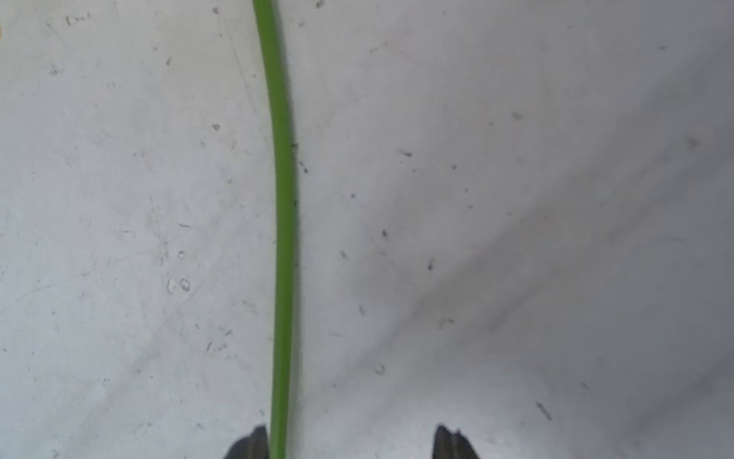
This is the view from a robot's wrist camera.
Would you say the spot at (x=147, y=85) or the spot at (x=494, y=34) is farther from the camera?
spot at (x=147, y=85)

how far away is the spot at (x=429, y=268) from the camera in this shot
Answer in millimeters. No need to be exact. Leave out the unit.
122

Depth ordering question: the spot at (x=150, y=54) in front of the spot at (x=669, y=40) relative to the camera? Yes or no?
No.

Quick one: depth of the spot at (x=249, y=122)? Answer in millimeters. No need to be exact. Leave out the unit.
134

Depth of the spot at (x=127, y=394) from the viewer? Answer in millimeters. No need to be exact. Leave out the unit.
165

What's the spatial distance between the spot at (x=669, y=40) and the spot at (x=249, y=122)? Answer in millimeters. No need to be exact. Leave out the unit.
97

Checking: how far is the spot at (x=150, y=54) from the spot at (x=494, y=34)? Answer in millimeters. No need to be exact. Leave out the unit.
97

